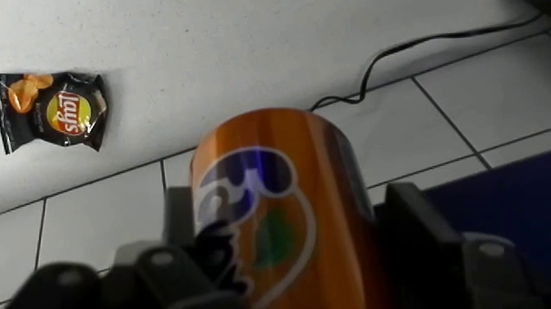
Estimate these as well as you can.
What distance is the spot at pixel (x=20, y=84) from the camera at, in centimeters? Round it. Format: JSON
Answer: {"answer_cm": 80}
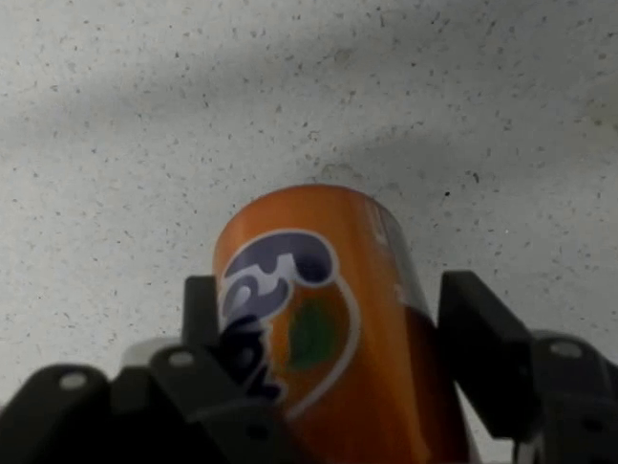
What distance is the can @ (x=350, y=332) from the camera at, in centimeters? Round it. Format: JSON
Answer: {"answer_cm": 15}
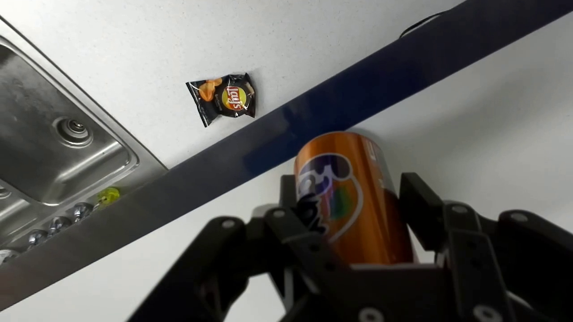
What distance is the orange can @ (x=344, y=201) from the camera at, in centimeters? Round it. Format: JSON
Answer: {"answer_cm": 14}
